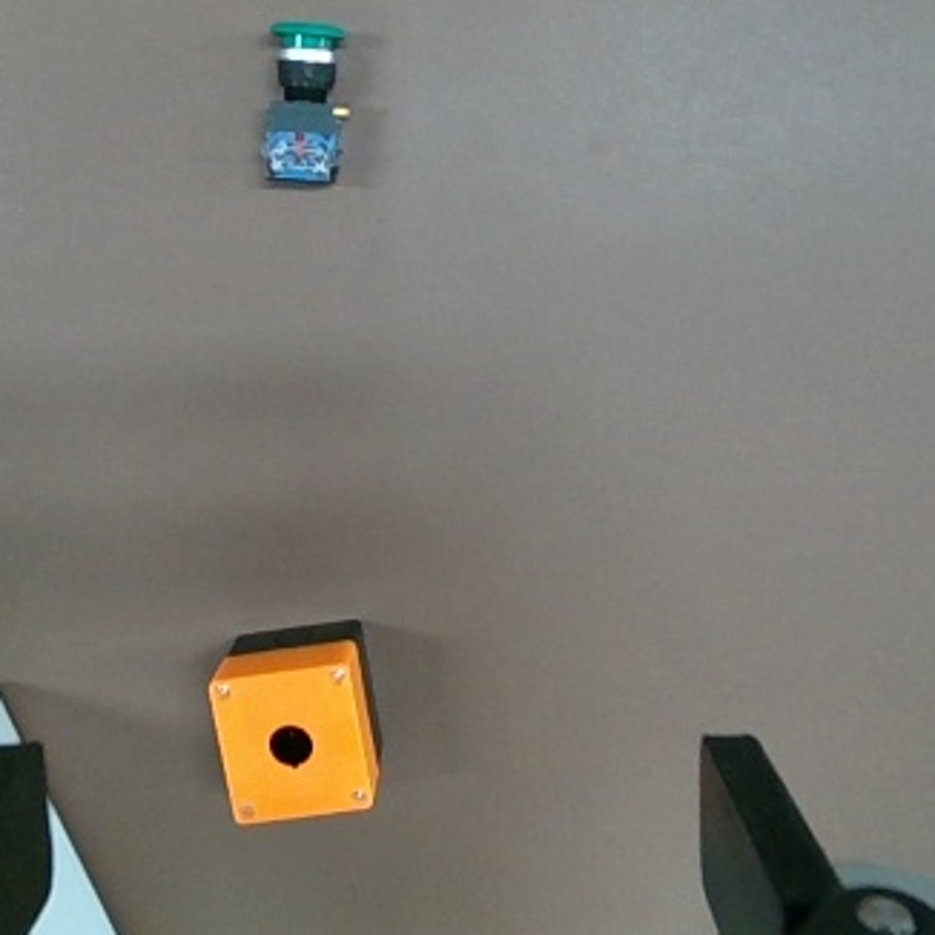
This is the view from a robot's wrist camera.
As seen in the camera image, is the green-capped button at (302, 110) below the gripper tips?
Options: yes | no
no

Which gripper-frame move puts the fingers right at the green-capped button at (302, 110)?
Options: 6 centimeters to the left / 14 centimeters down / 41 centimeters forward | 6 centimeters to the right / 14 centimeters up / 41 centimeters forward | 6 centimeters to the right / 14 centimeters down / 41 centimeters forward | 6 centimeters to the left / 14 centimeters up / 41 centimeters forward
6 centimeters to the left / 14 centimeters up / 41 centimeters forward

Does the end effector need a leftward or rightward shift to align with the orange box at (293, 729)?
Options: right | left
left

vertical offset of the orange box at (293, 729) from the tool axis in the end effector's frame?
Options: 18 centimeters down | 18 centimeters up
18 centimeters down

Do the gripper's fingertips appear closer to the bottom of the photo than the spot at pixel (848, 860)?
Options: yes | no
no

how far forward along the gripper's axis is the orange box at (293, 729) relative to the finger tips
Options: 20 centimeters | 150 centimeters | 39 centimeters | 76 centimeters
39 centimeters

